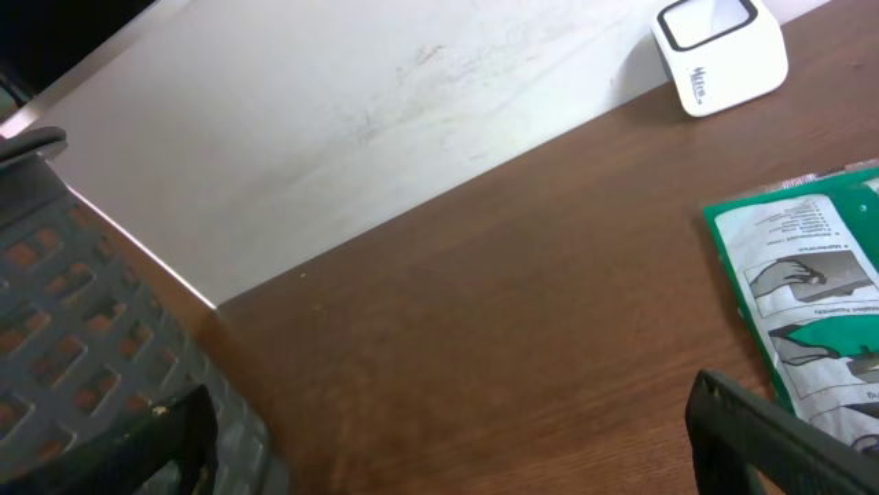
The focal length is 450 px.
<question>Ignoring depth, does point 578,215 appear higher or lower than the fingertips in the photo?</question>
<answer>higher</answer>
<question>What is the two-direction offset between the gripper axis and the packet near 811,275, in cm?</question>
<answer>right 20.0 cm, then down 4.6 cm</answer>
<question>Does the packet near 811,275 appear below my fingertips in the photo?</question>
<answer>no</answer>
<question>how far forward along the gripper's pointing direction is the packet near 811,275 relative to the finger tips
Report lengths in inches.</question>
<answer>5.4 in</answer>
